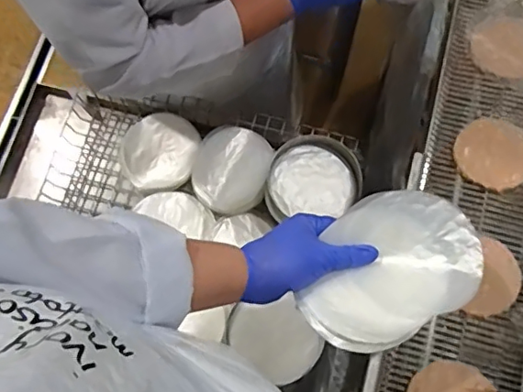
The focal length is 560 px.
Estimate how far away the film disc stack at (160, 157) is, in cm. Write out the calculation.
Opposite edges: (119, 149), (198, 149)
Actual span ≈ 13.4 cm
Apparent span = 198 − 119 = 79 px
Distance = focal length × actual span / apparent span = 560 × 13.4 / 79 = 95.0 cm
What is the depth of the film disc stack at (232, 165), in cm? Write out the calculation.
Opposite edges: (231, 126), (231, 215)
Actual span ≈ 14.8 cm
Apparent span = 215 − 126 = 89 px
Distance = focal length × actual span / apparent span = 560 × 14.8 / 89 = 93.1 cm
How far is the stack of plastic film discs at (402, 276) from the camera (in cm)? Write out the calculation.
Opposite edges: (305, 318), (469, 220)
Actual span ≈ 17.6 cm
Apparent span = √((469 − 305)² + (318 − 220)²) = 191 px
Distance = focal length × actual span / apparent span = 560 × 17.6 / 191 = 51.6 cm
